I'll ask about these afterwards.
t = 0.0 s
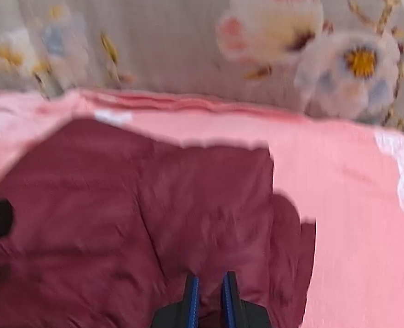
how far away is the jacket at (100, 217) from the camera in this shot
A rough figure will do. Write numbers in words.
One hundred fifty-nine millimetres.
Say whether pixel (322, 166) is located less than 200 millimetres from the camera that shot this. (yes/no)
No.
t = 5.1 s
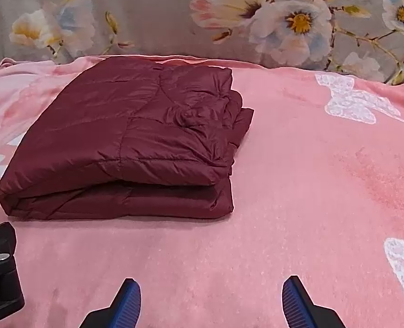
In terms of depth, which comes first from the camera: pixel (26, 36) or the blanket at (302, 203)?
The blanket at (302, 203).
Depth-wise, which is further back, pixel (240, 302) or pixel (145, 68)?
Pixel (145, 68).
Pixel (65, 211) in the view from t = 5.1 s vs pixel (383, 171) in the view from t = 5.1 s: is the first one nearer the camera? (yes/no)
Yes.
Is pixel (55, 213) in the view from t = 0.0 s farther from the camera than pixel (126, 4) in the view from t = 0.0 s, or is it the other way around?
Pixel (126, 4) in the view from t = 0.0 s.
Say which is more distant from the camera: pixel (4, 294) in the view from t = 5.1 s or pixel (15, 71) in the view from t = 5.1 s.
Pixel (15, 71) in the view from t = 5.1 s.
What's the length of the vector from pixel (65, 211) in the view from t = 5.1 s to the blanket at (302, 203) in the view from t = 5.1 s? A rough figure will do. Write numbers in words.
Two hundred thirty-five millimetres.
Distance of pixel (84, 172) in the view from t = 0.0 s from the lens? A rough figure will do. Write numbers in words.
One hundred ninety-nine millimetres.
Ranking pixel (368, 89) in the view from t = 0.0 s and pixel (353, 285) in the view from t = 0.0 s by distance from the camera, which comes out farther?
Pixel (368, 89) in the view from t = 0.0 s.
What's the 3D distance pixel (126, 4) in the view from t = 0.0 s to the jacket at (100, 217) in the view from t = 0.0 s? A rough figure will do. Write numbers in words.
Four hundred forty-five millimetres.
